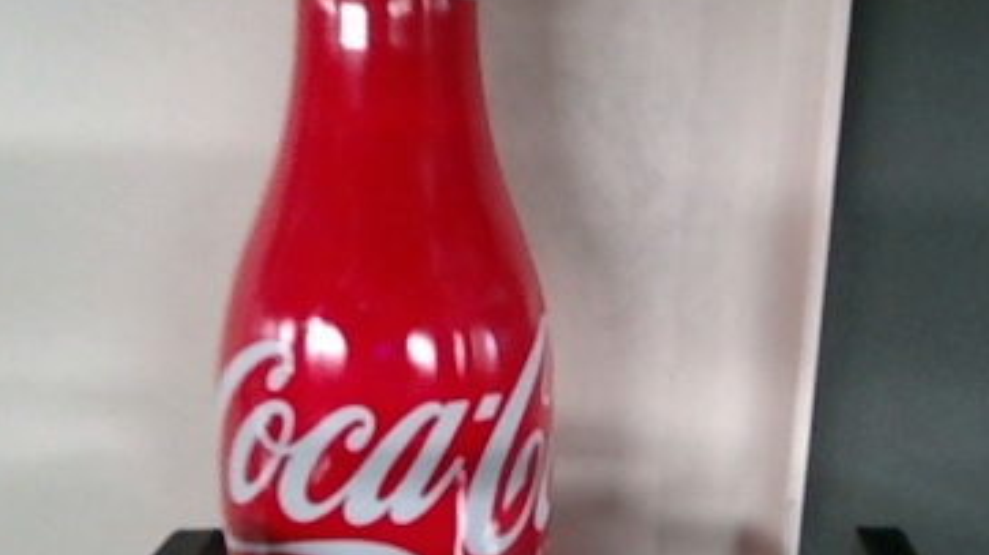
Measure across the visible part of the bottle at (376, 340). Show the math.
Physical size ≈ 4.4 cm
Edge pixels: (222, 340), (545, 340)
Size in pixels = 545 - 222 = 323 px
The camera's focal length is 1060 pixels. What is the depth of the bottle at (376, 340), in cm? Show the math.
Depth = focal length · physical size / size in pixels = 1060 · 4.4 / 323 = 14.4 cm
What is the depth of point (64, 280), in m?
0.20
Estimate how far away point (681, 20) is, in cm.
19.8
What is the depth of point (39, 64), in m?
0.20
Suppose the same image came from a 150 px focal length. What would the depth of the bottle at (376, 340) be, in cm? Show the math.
Depth = focal length · physical size / size in pixels = 150 · 4.4 / 323 = 2.0 cm
